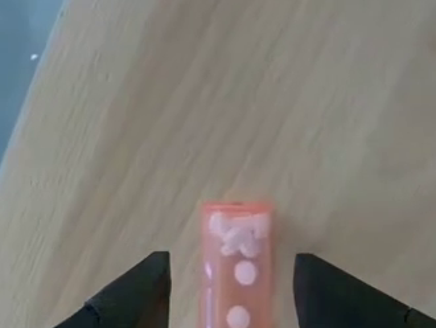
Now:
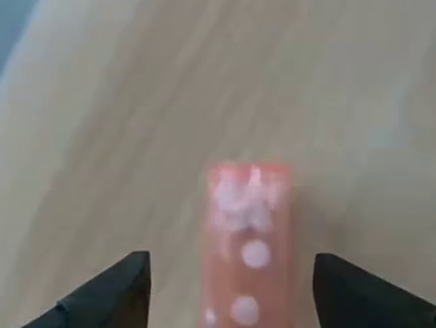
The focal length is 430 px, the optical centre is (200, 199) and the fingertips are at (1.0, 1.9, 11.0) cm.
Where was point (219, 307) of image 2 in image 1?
[216, 316]
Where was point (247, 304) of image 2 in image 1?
[239, 313]
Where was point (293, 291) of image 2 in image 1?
[277, 299]
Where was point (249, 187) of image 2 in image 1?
[237, 220]
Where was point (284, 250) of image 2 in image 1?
[268, 267]
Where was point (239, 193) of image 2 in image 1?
[229, 225]
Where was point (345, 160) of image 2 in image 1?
[320, 187]
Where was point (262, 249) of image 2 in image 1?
[250, 269]
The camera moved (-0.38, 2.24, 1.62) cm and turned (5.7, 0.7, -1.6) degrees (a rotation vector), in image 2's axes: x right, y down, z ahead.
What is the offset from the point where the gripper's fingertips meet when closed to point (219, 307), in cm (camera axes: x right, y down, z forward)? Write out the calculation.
Match in image 1: (216, 316)
Lens distortion: small
Without the rotation = (216, 316) rotated by (-5.7, -0.7, 1.6) degrees = (207, 364)
Parallax in y = 364 - 307 = 57 px
Pixels from centre = 364 - 199 = 165 px
Depth = (focal length * move down - pixels from centre * move ahead) / parallax = (430 * 2.24 - 165 * 1.62) / 57 = (963.2 - 267.3) / 57 = 695.9 / 57 = 12.2 cm
Right of the camera = (x - centre x) * depth / focal length = (219 - 200) * 12.2 / 430 = 0.5 cm
Down from the camera = (y - centre y) * depth / focal length = (307 - 199) * 12.2 / 430 = 3.1 cm
From the fingertips = (right, down, depth) - fingertips = (0.5, 3.1, 12.2) - (1.0, 1.9, 11.0) = (-0.5, 1.2, 1.2) cm
Would closing now pinch that exact spot? maybe
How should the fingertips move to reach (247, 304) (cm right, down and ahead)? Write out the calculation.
Match in image 1: (239, 313)
Lens distortion: small
Without the rotation = (239, 313) rotated by (-5.7, -0.7, 1.6) degrees = (231, 361)
Parallax in y = 361 - 304 = 57 px
Pixels from centre = 361 - 199 = 162 px
Depth = (focal length * move down - pixels from centre * move ahead) / parallax = (430 * 2.24 - 162 * 1.62) / 57 = (963.2 - 262.44) / 57 = 700.76 / 57 = 12.3 cm
Right of the camera = (x - centre x) * depth / focal length = (247 - 200) * 12.3 / 430 = 1.3 cm
Down from the camera = (y - centre y) * depth / focal length = (304 - 199) * 12.3 / 430 = 3.0 cm
From the fingertips = (right, down, depth) - fingertips = (1.3, 3.0, 12.3) - (1.0, 1.9, 11.0) = (0.3, 1.1, 1.3) cm
Would closing now pinch that exact spot? maybe
